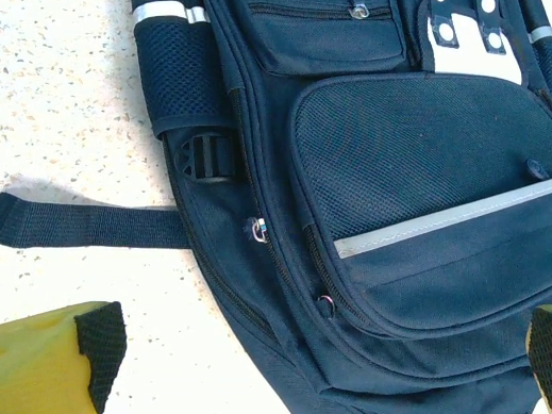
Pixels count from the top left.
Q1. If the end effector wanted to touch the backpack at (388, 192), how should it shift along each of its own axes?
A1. 3.6 cm right / 4.1 cm down / 13.4 cm forward

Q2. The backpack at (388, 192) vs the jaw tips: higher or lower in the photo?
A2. Higher

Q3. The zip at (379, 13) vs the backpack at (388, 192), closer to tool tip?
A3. The backpack

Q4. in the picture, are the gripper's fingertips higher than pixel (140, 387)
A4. Yes

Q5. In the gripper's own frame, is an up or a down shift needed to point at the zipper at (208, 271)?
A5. Down

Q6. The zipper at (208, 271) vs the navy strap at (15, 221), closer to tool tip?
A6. The zipper

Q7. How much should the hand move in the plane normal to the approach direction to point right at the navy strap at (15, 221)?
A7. 17.4 cm left / 5.7 cm down

